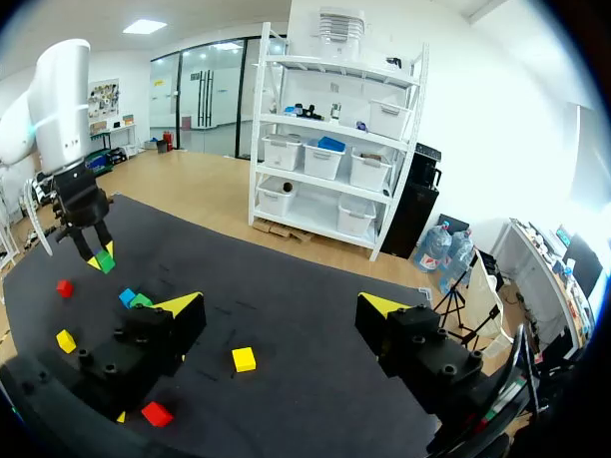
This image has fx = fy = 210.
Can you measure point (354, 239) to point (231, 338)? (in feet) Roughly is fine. 5 feet.
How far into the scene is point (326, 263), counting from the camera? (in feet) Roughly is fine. 5 feet.
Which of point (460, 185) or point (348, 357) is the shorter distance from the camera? Point (348, 357).
